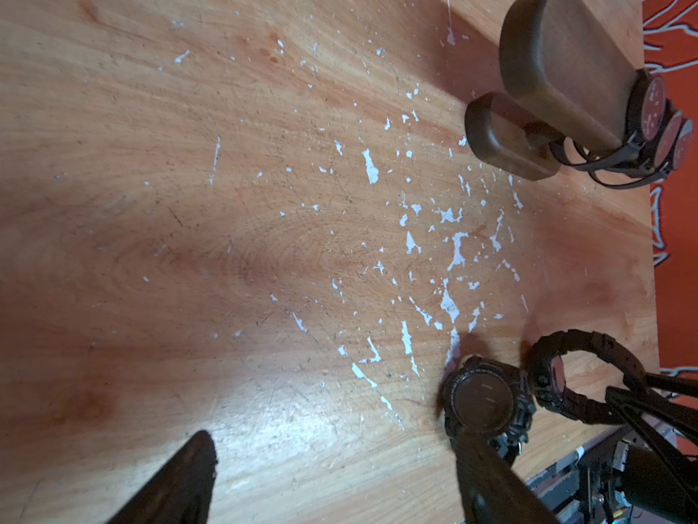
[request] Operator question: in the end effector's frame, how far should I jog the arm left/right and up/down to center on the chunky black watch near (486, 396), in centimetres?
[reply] Right by 9.8 cm, down by 7.0 cm
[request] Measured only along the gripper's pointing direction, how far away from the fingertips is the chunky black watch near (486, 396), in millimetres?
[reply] Approx. 81 mm
